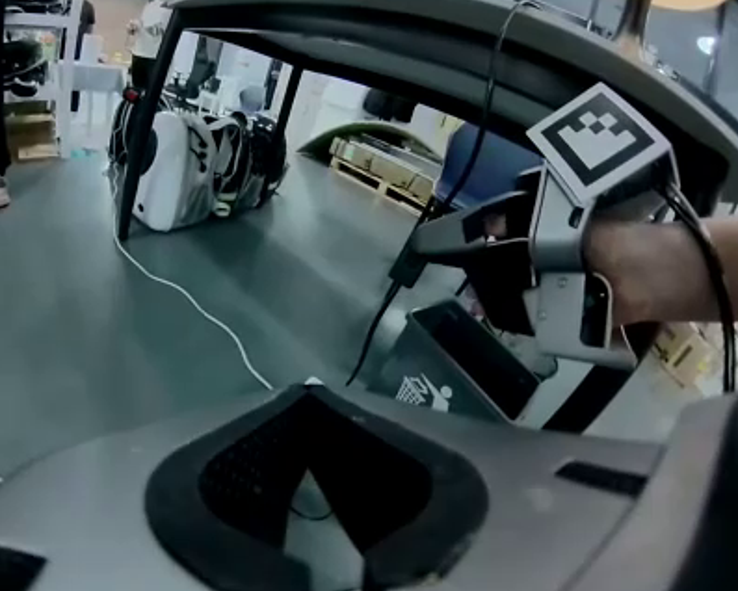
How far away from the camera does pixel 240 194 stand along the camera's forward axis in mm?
993

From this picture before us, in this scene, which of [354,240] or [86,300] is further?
[354,240]

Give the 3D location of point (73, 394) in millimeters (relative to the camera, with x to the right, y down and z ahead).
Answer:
(-539, 223, 350)

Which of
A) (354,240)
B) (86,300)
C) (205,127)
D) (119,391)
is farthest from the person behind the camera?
(354,240)

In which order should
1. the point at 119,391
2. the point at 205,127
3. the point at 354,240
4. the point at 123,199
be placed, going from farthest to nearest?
1. the point at 354,240
2. the point at 205,127
3. the point at 123,199
4. the point at 119,391

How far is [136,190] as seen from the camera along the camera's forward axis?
614mm

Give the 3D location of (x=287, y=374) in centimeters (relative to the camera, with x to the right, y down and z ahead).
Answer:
(-18.6, 19.1, 64.6)

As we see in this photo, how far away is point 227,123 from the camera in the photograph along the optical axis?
810mm

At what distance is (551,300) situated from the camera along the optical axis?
6.63 inches

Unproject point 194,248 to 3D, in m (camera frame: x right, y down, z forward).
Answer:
(-0.580, -0.148, 0.814)

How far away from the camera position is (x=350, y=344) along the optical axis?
81.5cm

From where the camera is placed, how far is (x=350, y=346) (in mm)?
808

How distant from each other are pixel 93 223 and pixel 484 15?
1.152 m

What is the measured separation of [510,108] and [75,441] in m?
1.045

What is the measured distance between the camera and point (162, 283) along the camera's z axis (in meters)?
0.646

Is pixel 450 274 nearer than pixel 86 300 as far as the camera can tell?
No

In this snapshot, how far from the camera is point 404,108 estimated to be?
109.45 inches

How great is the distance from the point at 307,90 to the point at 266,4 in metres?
3.187

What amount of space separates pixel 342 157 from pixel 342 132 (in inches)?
8.76

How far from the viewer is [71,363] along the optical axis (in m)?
0.380

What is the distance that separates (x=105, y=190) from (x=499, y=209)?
53.89 inches

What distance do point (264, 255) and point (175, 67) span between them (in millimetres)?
5364

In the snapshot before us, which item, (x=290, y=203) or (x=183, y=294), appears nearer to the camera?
(x=183, y=294)
